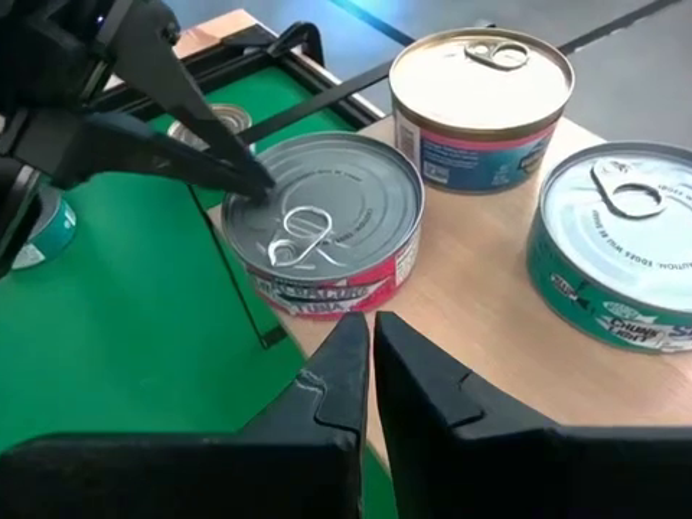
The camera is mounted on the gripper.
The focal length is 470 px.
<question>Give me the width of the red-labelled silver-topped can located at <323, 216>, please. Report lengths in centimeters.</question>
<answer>It's about 8.3 centimetres across.</answer>
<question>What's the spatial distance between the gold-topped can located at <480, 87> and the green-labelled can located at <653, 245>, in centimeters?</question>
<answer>10.3 centimetres</answer>
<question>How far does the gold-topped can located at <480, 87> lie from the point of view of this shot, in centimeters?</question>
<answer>22.1 centimetres from the camera.</answer>
